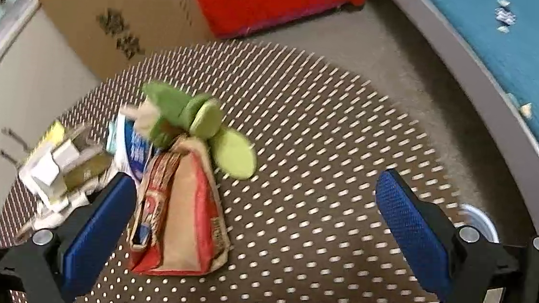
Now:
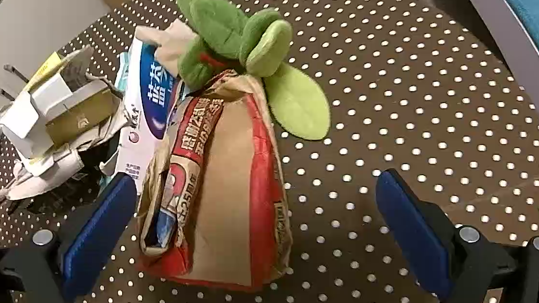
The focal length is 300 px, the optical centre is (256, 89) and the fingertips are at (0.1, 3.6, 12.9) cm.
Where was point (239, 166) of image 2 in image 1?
[188, 195]
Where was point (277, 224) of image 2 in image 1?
[214, 231]
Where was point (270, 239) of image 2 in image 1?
[210, 240]
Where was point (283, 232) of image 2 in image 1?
[219, 236]
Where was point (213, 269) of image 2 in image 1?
[176, 261]
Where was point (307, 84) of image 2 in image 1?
[237, 141]
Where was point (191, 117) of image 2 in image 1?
[158, 167]
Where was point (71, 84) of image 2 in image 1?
[78, 149]
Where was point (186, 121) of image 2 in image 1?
[154, 169]
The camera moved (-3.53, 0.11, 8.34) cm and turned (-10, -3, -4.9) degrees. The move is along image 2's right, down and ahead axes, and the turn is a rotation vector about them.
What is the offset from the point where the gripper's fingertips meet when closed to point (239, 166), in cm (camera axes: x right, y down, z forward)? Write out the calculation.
Same point in image 1: (188, 195)
Lens distortion: too large to triangulate
Depth ≈ 13.2 cm
Right of the camera = (x - centre x) * depth / focal length = (239 - 256) * 13.2 / 300 = -0.7 cm
Down from the camera = (y - centre y) * depth / focal length = (166 - 89) * 13.2 / 300 = 3.4 cm
Offset = (right, down, depth) - fingertips = (-0.7, 3.4, 13.2) - (0.1, 3.6, 12.9) = (-0.8, -0.2, 0.3) cm
If I closed now, would that point be between the fingertips? yes
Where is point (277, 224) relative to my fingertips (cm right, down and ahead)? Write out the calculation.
Same point in image 1: (214, 231)
Lens distortion: too large to triangulate
Depth ≈ 12.5 cm
Right of the camera ≈ 0.9 cm
Down from the camera ≈ 6.1 cm
Offset = (right, down, depth) - fingertips = (0.9, 6.1, 12.5) - (0.1, 3.6, 12.9) = (0.8, 2.5, -0.4) cm
If I closed now, would that point be between the fingertips? no
